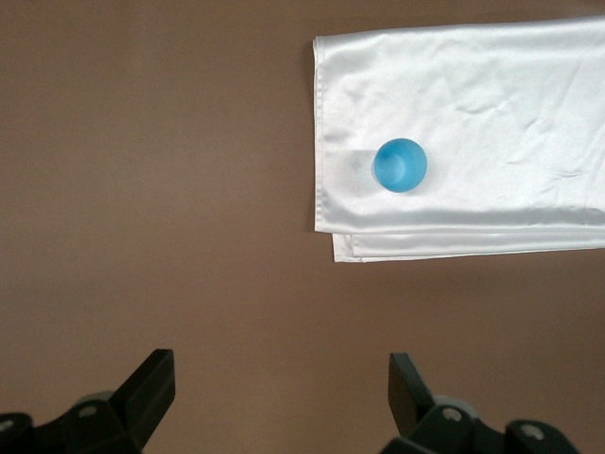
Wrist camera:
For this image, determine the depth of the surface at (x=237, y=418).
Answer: 0.641 meters.
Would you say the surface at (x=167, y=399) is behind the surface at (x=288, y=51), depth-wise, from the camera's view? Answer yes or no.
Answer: No.
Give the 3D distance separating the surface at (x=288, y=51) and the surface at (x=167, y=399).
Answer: 0.562 meters.
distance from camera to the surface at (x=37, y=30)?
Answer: 0.587 meters.
